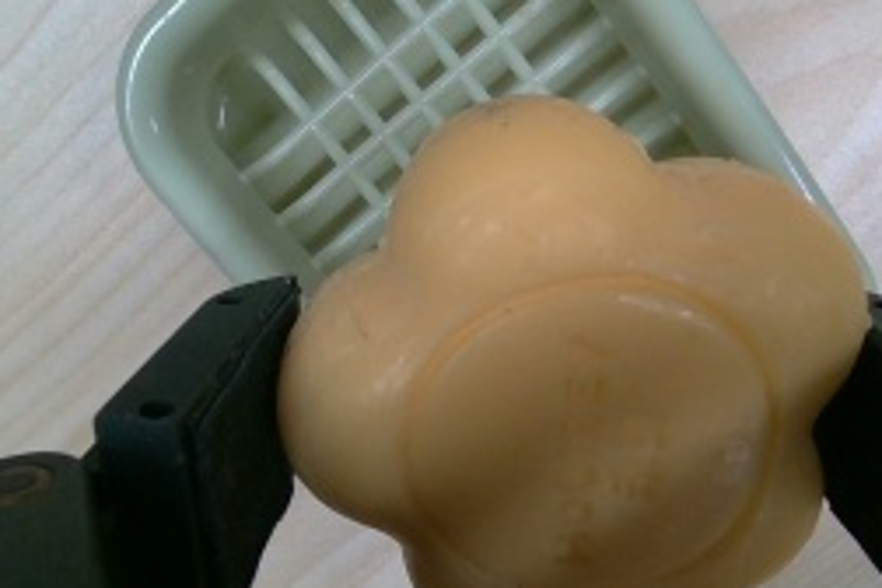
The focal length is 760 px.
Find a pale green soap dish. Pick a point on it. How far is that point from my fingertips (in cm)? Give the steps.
Where the fingertips would meet: pixel (565, 346), depth: about 11.2 cm
Pale green soap dish: pixel (355, 22), depth: about 13.5 cm
Ahead = object depth - fingertip depth = 13.5 - 11.2 = 2.3 cm
Right of the fingertips: about -3.5 cm
Down from the fingertips: about -5.7 cm
Distance = sqrt(ahead^2 + right^2 + down^2) = sqrt(2.3^2 + (-3.5)^2 + (-5.7)^2) = 7.1 cm
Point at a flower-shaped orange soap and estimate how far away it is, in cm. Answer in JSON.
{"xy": [565, 365], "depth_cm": 7.4}
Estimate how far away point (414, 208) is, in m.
0.08
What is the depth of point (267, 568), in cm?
18.1
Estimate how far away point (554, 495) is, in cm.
7.8
